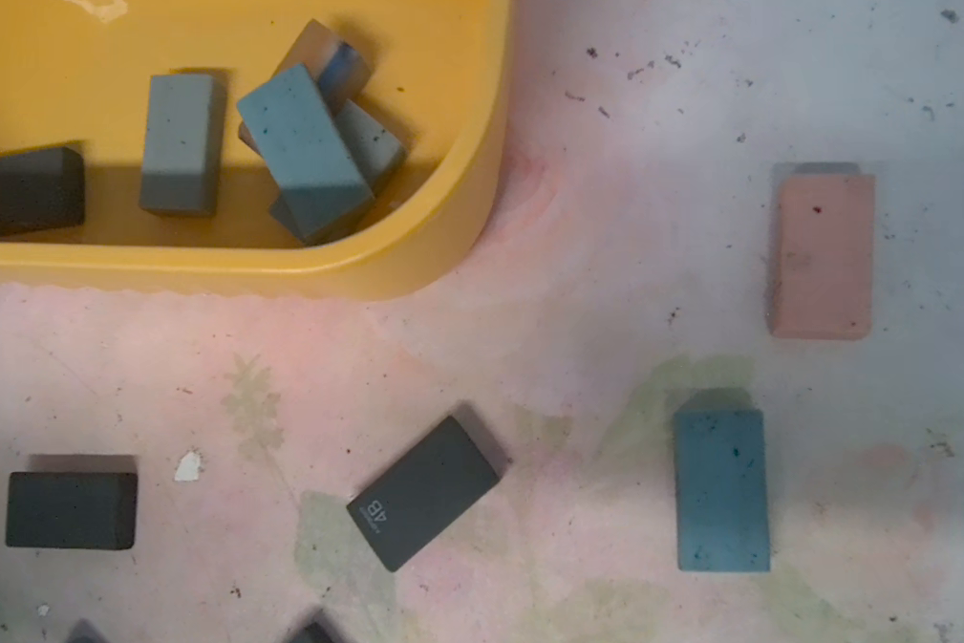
In a horizontally flipped print of this photo, which half, left or right, should you tell a friend to check for the pink eraser at pixel (x=816, y=303)?
left
Is a right pan the correct fix for the blue eraser at pixel (x=720, y=465) being off-centre?
yes
If this photo were mirrored horizontally, which would appear on the right, the teal eraser at pixel (x=180, y=175) or the blue eraser at pixel (x=720, y=465)?
the teal eraser
If the pink eraser at pixel (x=816, y=303) started tipping sideways toward the teal eraser at pixel (x=180, y=175), which side of the pink eraser at pixel (x=816, y=303), right or left as the camera sees it, would need a brace?
left
Taking image rows numbered from the top, is the row of the pink eraser at pixel (x=816, y=303) minus the row of the teal eraser at pixel (x=180, y=175) positive or negative?
positive
